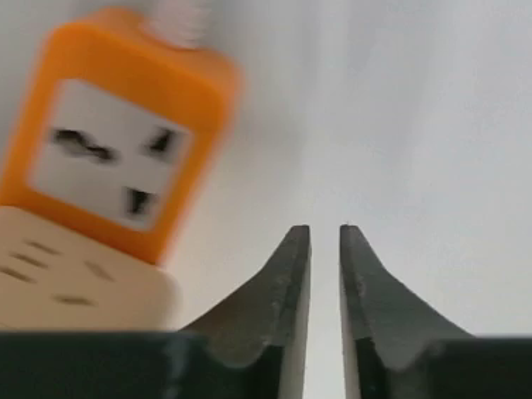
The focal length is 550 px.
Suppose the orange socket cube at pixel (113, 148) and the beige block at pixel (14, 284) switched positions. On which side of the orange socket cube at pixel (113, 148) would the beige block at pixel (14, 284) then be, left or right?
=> right
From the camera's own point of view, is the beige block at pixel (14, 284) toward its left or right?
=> left
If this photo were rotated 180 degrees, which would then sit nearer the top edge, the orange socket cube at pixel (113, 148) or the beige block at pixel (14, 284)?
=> the beige block
